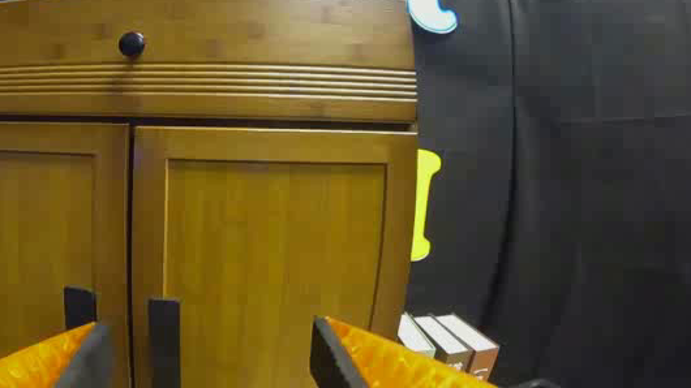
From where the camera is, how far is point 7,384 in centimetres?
7.8

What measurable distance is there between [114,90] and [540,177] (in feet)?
3.581

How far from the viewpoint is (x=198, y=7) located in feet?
1.165

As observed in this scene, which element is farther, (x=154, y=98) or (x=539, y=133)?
(x=539, y=133)

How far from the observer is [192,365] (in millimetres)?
385

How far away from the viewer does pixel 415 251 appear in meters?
1.104

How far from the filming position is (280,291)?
39.6 cm

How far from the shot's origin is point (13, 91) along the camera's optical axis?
304 millimetres

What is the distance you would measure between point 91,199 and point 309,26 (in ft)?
0.956

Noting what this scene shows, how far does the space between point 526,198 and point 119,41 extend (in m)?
1.122

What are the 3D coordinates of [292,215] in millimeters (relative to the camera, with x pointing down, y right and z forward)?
(23, -49, 389)

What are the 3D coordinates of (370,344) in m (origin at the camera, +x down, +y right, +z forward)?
(0.059, 0.012, 0.138)

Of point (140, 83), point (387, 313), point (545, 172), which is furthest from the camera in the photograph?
point (545, 172)

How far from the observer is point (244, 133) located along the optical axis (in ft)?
1.207

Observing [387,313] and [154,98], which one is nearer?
[154,98]

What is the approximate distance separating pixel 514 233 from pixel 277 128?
1.000 meters

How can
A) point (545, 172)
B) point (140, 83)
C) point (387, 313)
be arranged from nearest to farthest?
point (140, 83) → point (387, 313) → point (545, 172)

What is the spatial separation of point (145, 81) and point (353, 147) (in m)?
0.212

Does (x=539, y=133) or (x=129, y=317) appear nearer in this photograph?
(x=129, y=317)

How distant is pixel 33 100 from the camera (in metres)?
0.310

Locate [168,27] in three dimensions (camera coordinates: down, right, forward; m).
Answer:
(-0.184, -0.165, 0.347)

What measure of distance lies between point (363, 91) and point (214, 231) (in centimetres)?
20.8

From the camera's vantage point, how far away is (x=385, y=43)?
0.403 m
